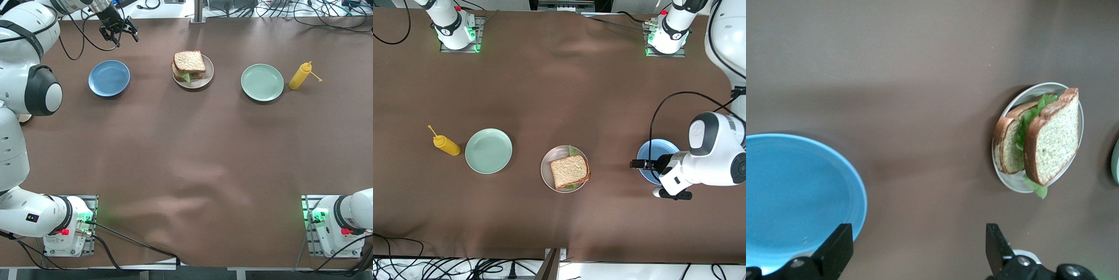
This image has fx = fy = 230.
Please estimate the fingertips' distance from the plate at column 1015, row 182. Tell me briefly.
Around 28.6 centimeters, I'd say.
